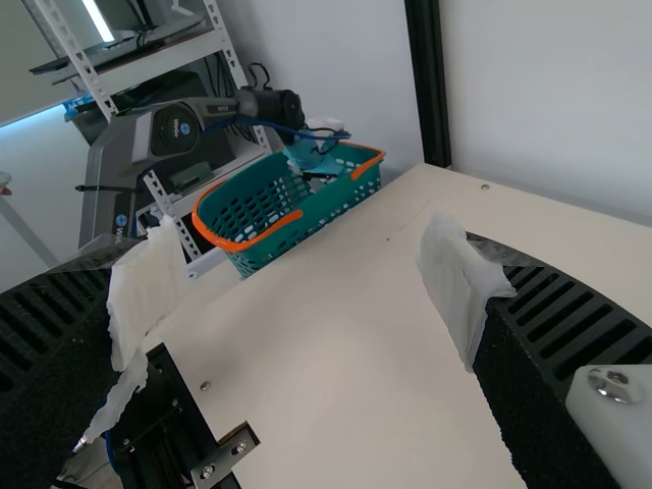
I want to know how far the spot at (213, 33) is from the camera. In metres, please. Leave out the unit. 1.103
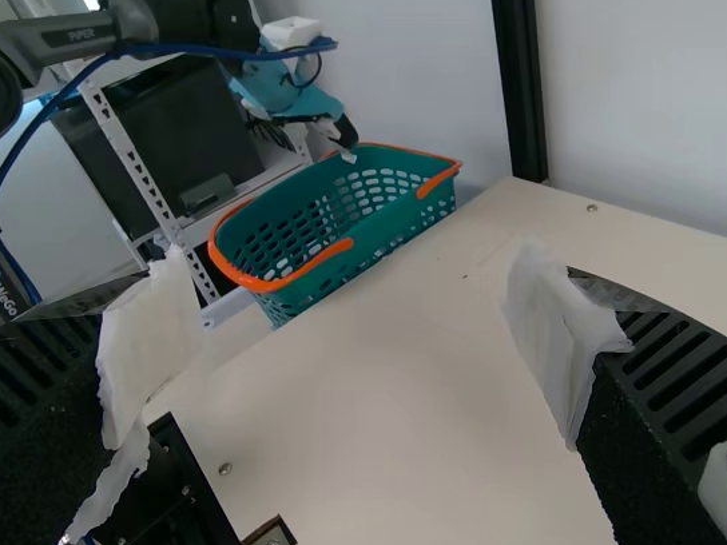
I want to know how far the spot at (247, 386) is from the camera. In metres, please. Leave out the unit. 0.628
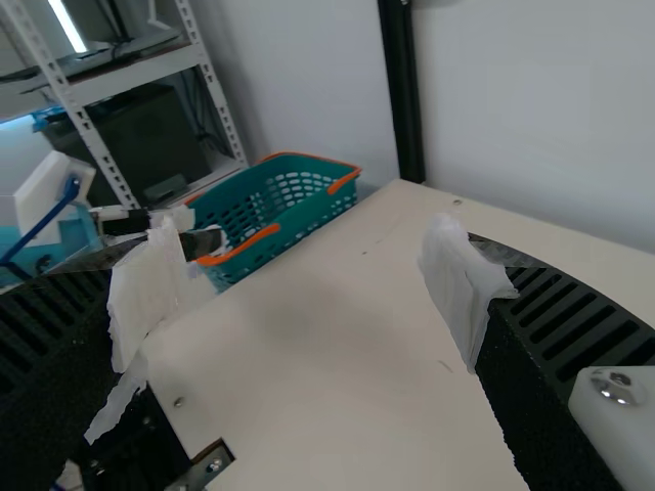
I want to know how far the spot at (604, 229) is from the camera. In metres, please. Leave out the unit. 0.616
